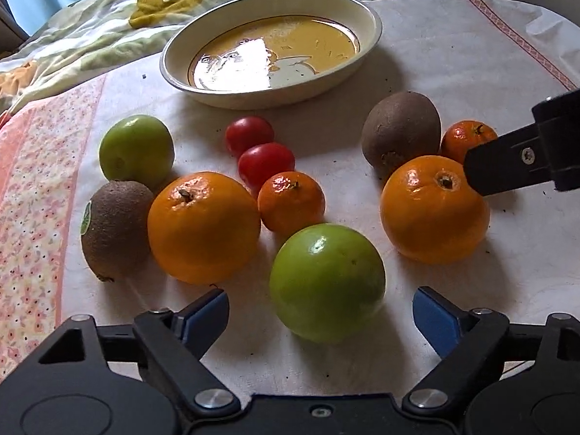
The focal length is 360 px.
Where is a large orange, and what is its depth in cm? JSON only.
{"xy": [433, 217], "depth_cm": 16.4}
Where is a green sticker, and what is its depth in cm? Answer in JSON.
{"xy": [87, 210], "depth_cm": 18.5}
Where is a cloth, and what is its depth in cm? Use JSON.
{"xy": [576, 252], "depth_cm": 18.6}
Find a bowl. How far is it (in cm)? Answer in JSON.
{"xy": [244, 94], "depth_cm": 23.8}
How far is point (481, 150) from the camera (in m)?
0.120
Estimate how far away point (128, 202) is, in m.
0.188
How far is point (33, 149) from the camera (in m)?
0.293
